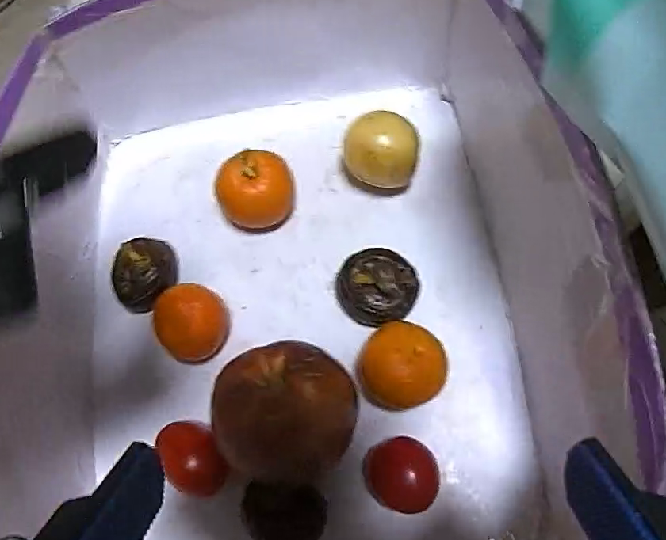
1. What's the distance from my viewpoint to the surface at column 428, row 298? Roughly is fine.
Approx. 0.27 meters
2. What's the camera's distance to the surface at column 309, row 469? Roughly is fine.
Approx. 0.20 meters
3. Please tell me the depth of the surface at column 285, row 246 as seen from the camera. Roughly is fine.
Approx. 0.29 meters
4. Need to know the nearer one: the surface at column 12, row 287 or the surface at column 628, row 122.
The surface at column 12, row 287
